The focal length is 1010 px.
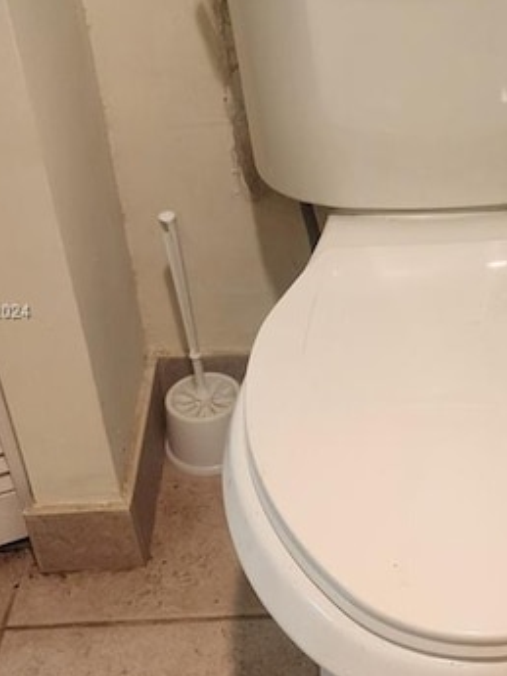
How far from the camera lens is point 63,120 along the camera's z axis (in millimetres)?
1070

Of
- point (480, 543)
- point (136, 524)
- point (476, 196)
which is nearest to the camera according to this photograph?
point (480, 543)

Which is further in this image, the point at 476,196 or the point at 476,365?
the point at 476,196

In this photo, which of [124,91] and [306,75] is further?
[124,91]

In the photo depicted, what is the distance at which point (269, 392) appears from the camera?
33.8 inches

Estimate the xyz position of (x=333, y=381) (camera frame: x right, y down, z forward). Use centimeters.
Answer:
(7, 4, 86)

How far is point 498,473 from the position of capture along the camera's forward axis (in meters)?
0.76

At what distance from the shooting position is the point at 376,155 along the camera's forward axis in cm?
102

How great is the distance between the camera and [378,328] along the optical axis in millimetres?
913

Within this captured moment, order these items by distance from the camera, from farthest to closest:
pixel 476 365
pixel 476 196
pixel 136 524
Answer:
1. pixel 136 524
2. pixel 476 196
3. pixel 476 365

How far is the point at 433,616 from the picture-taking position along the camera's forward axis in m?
0.68

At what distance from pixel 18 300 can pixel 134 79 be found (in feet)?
1.01

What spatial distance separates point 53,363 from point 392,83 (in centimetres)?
47

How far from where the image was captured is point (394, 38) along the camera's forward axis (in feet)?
3.15

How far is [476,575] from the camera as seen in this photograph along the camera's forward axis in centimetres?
70

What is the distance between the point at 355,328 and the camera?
0.92 metres

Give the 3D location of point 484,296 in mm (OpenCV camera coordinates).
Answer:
(219, -39, 935)

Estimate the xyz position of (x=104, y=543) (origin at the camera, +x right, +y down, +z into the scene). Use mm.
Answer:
(-175, 248, 1268)

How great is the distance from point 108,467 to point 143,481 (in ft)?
0.35

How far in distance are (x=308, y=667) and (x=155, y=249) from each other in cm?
56

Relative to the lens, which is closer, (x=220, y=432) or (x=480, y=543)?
(x=480, y=543)

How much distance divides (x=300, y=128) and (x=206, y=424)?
49cm

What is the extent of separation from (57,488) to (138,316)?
10.7 inches
